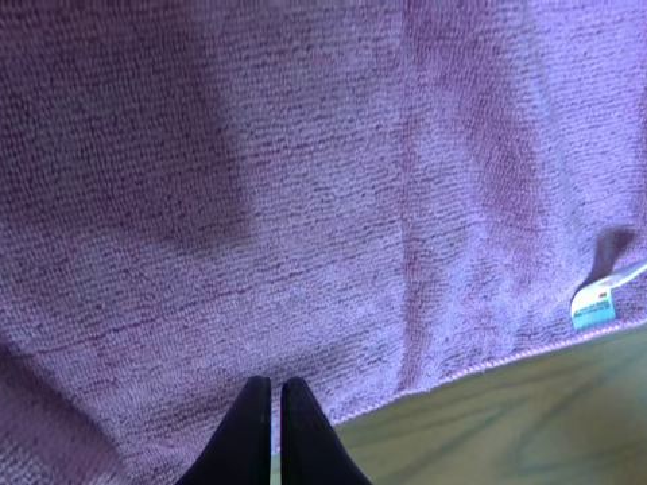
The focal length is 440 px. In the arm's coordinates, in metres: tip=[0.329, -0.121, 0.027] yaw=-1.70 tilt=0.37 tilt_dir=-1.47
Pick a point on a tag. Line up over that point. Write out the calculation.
Tag: at (595, 311)
Where the gripper would land: (219, 305)
Offset right in the image ≈ 0.161 m
Offset up in the image ≈ -0.028 m
Image right, in the arm's axes = (cos(yaw), sin(yaw)) = (cos(-1.70), sin(-1.70)) = (-0.129, -0.992)
Image up, in the arm's axes = (-sin(yaw), cos(yaw)) = (0.992, -0.129)
Move = offset right · image right + offset up · image up = 0.161 · (-0.129, -0.992) + (-0.028) · (0.992, -0.129) = (-0.049, -0.156) m
New position = tip + move = (0.329, -0.121) + (-0.049, -0.156) = (0.280, -0.277) m
Length of the move = √((-0.049)² + (-0.156)²) = 0.164 m
Lined up before the move (within 0.02 m)? 0.164 ≥ 0.02, so no
